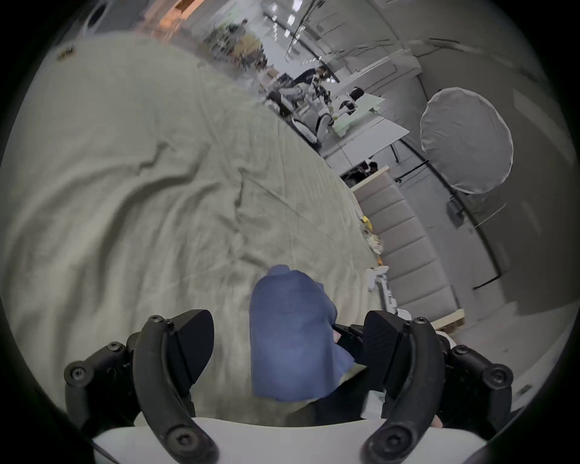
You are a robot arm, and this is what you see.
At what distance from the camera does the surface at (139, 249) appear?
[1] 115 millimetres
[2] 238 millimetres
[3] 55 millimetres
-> [1]
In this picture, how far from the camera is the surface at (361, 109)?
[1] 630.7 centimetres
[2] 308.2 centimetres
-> [2]
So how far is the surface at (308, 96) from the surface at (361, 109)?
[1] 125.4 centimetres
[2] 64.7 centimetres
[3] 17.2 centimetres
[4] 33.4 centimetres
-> [1]
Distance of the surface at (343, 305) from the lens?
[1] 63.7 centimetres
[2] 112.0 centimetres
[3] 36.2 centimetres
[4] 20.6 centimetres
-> [3]
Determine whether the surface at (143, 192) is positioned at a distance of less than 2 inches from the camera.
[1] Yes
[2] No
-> [2]
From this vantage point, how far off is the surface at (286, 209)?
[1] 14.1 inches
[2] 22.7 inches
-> [1]
